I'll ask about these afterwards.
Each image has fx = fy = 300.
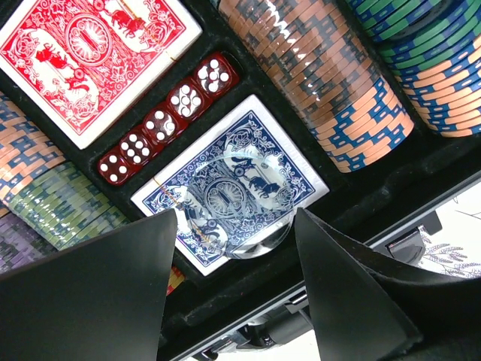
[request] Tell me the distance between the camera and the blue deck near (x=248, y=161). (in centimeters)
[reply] 15.2 centimeters
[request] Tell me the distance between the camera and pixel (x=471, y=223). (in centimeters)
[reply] 18.3 centimeters
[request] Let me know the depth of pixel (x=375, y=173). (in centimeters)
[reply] 14.5 centimeters
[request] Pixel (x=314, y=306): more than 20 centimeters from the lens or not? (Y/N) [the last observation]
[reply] N
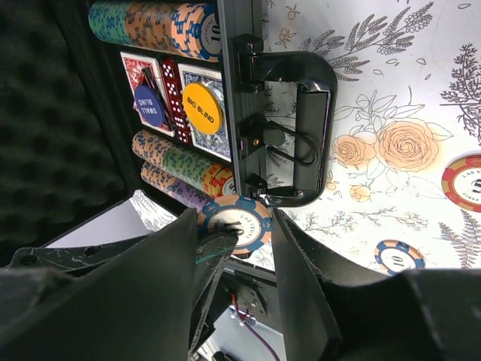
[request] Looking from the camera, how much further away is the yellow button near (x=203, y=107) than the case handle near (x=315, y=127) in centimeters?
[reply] 4.3 centimeters
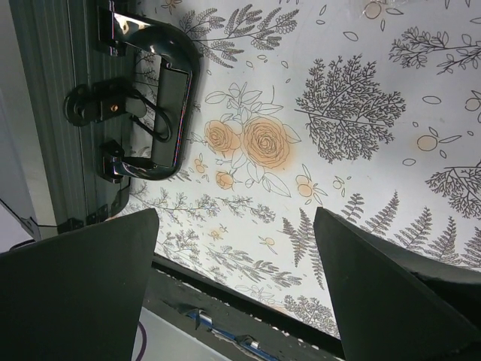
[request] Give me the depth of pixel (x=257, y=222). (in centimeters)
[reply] 25.3 centimeters
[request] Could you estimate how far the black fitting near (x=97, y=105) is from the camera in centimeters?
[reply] 21.3 centimeters
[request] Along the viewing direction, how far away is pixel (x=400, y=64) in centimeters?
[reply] 14.4 centimeters
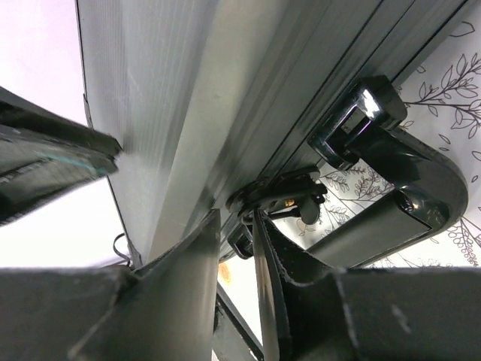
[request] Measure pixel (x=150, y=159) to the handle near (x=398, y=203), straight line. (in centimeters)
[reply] 11.4 centimeters
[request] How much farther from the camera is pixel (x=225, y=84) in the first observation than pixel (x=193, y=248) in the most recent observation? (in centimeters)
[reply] 5.0 centimeters
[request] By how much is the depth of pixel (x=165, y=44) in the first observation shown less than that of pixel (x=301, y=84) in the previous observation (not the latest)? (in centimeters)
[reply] 3.7 centimeters
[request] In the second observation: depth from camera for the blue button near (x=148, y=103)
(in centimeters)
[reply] 31.8 centimeters
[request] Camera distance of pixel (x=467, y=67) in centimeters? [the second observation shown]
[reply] 15.5 centimeters
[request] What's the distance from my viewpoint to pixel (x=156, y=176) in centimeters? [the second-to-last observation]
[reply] 25.8 centimeters
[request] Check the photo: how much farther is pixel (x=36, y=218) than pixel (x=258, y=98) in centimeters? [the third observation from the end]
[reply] 13.7 centimeters
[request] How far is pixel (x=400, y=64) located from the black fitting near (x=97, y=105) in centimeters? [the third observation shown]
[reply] 19.6 centimeters
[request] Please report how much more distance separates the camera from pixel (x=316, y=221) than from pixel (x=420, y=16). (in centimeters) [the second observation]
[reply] 14.0 centimeters
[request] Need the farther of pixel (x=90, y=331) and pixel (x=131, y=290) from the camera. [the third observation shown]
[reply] pixel (x=131, y=290)
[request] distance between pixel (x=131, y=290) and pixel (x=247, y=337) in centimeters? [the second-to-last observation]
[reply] 28.0 centimeters
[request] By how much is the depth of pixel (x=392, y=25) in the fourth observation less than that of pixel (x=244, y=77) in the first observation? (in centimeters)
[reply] 5.3 centimeters
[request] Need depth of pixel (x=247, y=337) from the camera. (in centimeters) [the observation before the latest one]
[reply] 34.9 centimeters
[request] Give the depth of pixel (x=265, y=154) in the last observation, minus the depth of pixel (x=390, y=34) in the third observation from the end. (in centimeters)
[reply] -4.6 centimeters
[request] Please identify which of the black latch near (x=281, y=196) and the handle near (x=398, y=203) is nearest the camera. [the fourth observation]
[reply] the handle
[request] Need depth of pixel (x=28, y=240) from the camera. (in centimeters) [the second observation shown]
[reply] 37.6 centimeters
